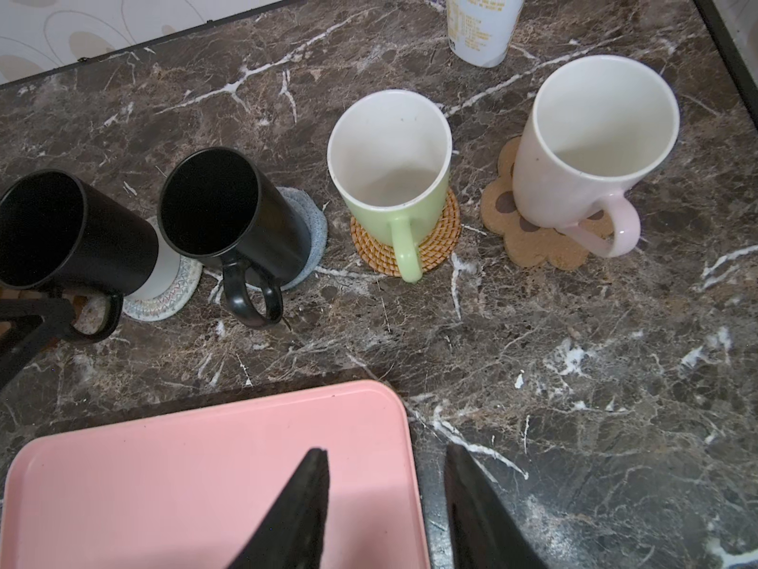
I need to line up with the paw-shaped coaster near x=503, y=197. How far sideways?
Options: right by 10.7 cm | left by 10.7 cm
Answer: right by 10.7 cm
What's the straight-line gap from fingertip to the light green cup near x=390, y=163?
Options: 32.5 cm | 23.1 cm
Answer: 23.1 cm
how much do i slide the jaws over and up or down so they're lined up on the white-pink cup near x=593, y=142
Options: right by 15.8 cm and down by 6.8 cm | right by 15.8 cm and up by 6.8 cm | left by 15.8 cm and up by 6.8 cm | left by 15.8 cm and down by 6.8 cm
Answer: right by 15.8 cm and up by 6.8 cm
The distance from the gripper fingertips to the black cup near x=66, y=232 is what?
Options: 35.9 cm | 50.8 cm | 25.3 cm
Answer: 35.9 cm
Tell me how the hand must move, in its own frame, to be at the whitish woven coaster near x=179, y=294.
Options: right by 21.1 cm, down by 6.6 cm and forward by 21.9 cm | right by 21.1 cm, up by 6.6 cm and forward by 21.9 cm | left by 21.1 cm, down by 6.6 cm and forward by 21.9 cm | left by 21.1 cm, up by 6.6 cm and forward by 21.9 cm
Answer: left by 21.1 cm, down by 6.6 cm and forward by 21.9 cm
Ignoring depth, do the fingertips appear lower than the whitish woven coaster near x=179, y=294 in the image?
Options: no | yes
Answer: yes
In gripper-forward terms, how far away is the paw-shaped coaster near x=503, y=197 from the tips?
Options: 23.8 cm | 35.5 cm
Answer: 23.8 cm
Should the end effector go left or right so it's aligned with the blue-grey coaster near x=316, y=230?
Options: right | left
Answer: left
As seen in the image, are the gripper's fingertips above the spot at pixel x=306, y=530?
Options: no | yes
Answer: yes
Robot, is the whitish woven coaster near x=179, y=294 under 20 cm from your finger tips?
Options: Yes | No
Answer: No
